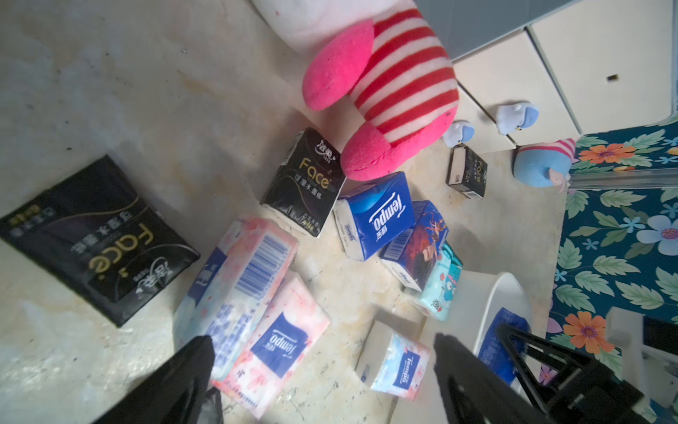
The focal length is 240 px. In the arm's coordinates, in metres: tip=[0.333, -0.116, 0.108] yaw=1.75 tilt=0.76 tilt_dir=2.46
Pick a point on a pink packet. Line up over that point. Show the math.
Pink packet: at (282, 337)
Going straight down, the gripper lands at: (267, 298)
Error right in the image: about 0.009 m
Error up in the image: about -0.026 m
Image right, in the arm's axes = (cos(yaw), sin(yaw)) = (cos(1.75), sin(1.75)) = (-0.178, 0.984)
Image up, in the arm's axes = (-sin(yaw), cos(yaw)) = (-0.984, -0.178)
Move = error right * image right + error up * image up = 0.009 * (-0.178, 0.984) + (-0.026) * (-0.984, -0.178) = (0.024, 0.013) m
Target = tip + move = (0.333, -0.116) + (0.024, 0.013) = (0.357, -0.103) m
Distance to move = sqrt(0.024^2 + 0.013^2) = 0.027 m
Lined up to begin with (within 0.02 m)? 0.027 >= 0.02, so no
